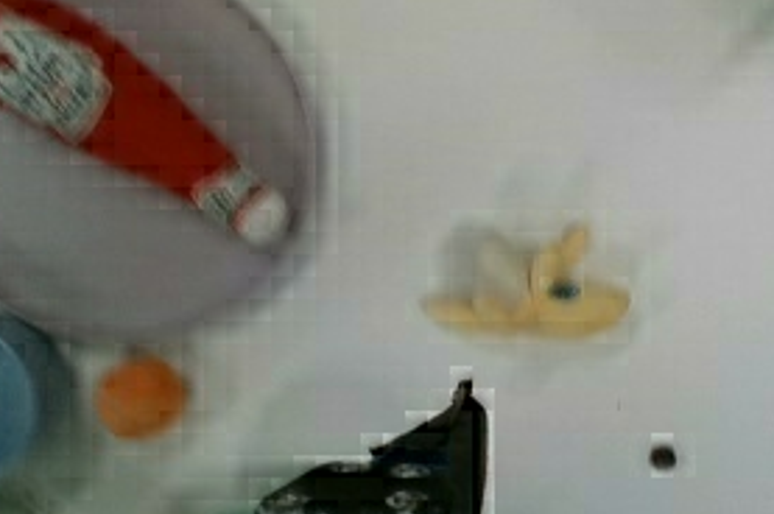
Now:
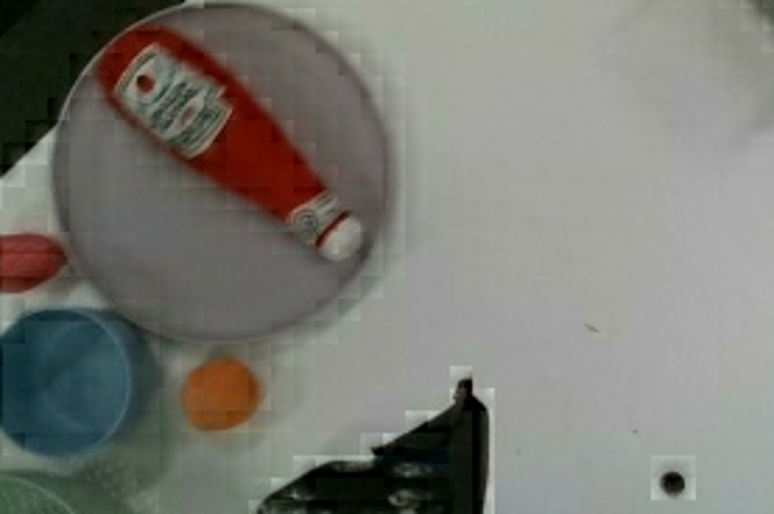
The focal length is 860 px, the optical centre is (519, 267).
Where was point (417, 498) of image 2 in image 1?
on the gripper
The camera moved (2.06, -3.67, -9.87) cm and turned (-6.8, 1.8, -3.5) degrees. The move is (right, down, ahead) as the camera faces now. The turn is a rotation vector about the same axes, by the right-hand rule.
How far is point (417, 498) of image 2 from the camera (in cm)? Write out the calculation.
In image 1: it moves with the camera, so can't triangulate
Depth by eye ≈ 11.4 cm
